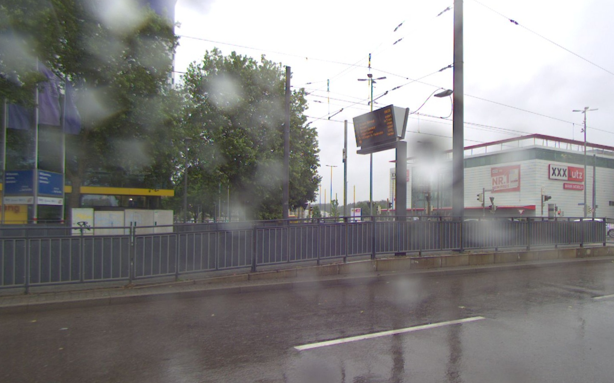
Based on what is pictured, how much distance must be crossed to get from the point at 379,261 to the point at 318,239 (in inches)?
64.8

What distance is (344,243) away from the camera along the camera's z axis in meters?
9.18

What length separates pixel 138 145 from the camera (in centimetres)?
3344

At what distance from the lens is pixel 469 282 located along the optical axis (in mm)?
10673

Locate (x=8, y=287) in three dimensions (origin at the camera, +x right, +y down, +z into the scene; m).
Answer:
(-4.48, 1.40, 6.64)

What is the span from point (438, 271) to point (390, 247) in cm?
123

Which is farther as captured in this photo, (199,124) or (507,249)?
(199,124)

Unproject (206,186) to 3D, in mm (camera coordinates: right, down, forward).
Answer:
(-9022, -393, 38830)

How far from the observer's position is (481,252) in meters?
11.0

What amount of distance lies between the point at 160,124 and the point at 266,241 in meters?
26.5

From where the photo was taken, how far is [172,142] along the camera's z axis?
32.6 meters

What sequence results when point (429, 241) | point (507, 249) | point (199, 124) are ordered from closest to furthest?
1. point (429, 241)
2. point (507, 249)
3. point (199, 124)

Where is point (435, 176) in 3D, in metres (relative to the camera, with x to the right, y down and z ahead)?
(8.56, -0.97, 27.40)

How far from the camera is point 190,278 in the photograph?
756 centimetres

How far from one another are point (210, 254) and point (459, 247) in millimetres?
6719

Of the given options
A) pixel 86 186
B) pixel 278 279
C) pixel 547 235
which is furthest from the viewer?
pixel 86 186

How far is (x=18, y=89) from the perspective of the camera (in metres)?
23.8

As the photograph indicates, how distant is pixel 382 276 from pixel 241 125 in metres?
32.0

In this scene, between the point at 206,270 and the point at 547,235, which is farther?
the point at 547,235

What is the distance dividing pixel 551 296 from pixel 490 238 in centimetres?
348

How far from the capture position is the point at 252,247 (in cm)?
820

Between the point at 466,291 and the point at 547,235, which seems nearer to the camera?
the point at 466,291

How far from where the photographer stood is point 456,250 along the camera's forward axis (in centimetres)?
1063
